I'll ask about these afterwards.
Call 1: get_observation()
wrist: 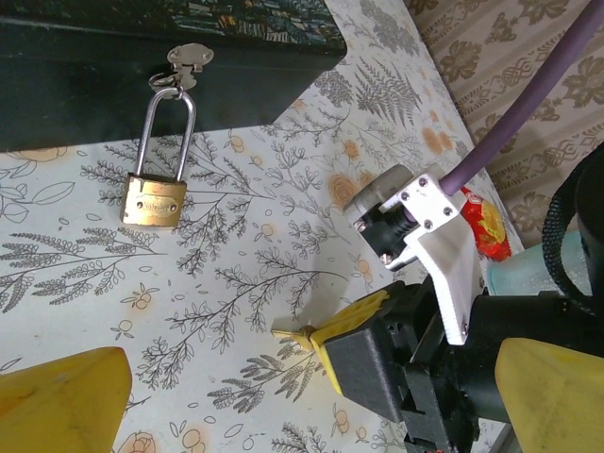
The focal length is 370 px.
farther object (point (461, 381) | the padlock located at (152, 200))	the padlock located at (152, 200)
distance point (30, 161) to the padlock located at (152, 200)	6 cm
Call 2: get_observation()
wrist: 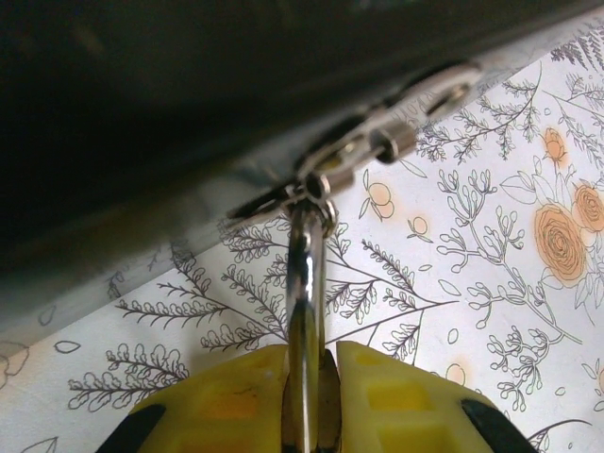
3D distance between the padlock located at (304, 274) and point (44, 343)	6 cm
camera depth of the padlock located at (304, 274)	7 cm
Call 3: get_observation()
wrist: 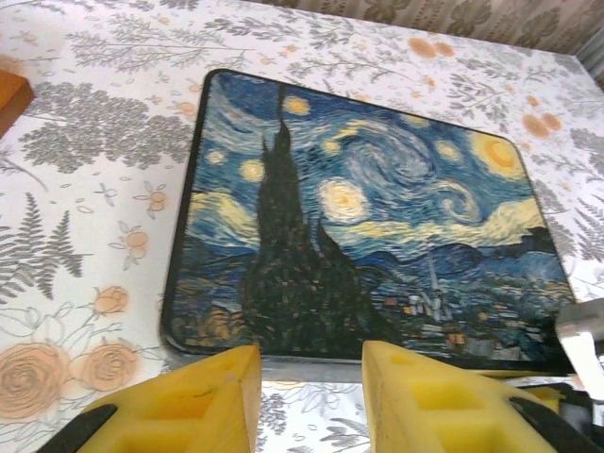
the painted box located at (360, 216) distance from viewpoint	21 cm
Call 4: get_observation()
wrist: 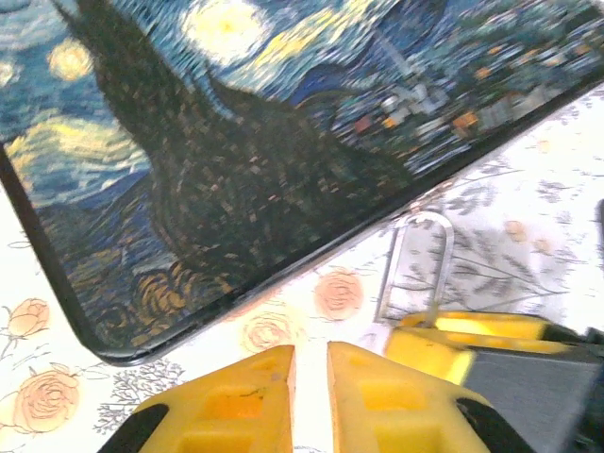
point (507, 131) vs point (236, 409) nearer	point (236, 409)
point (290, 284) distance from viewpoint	20 cm
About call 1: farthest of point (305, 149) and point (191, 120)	point (305, 149)
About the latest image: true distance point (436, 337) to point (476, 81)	10 cm
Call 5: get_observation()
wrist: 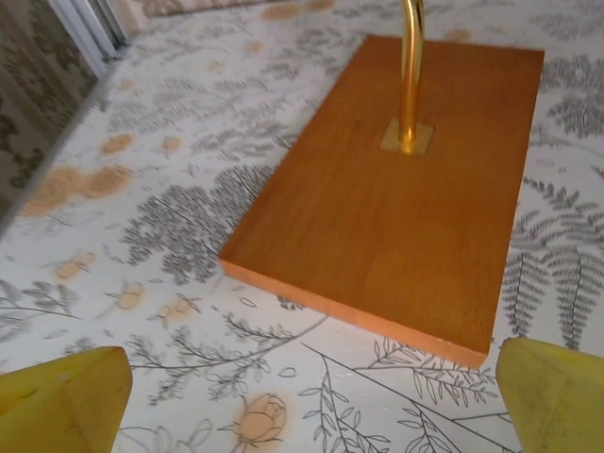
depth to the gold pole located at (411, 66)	17 cm
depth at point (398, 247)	16 cm
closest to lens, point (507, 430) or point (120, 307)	point (507, 430)
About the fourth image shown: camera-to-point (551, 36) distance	15 cm
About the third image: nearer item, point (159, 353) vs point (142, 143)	point (159, 353)
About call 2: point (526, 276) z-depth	16 cm
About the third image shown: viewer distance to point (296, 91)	24 cm
